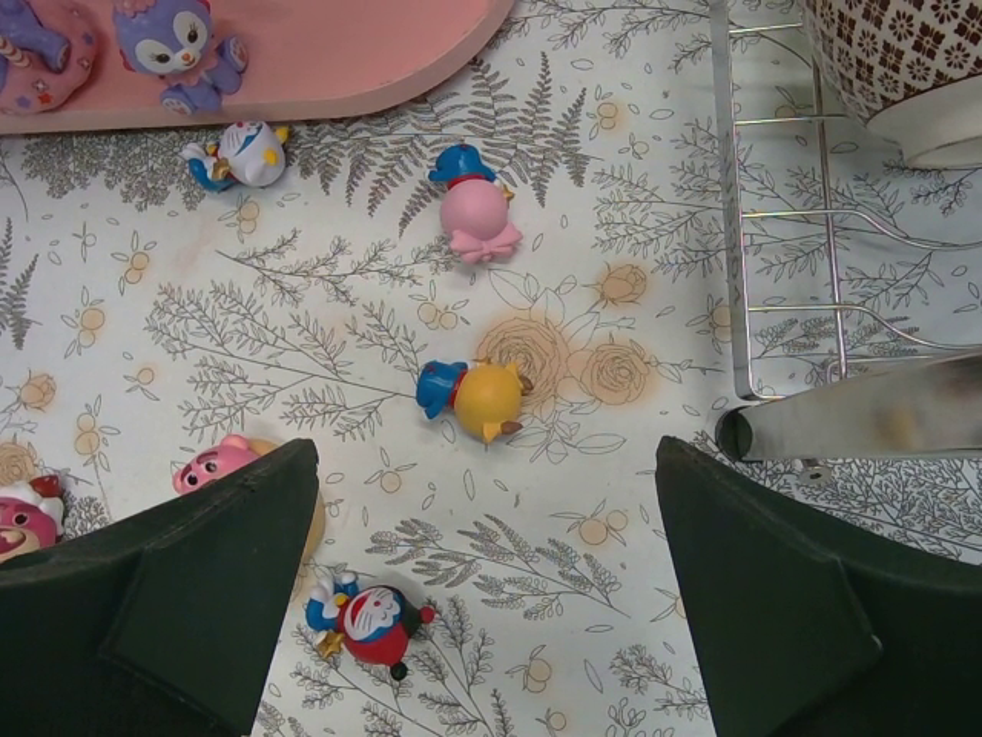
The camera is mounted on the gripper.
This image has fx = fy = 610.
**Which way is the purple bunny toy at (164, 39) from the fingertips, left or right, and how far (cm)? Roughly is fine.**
12 centimeters to the left, more or less.

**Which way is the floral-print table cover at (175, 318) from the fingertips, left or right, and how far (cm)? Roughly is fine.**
15 centimeters to the left, more or less.

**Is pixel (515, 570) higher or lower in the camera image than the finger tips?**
In the camera image, pixel (515, 570) appears lower than the finger tips.

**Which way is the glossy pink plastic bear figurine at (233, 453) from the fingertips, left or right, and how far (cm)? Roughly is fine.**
10 centimeters to the left, more or less.

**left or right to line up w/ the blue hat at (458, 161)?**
Looks like left.

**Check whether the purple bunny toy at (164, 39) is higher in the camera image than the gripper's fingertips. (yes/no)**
Yes.

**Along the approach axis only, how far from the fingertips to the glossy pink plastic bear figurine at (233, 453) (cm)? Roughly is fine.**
Approx. 5 centimeters.

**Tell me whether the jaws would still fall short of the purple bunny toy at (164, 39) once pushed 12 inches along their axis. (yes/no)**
no

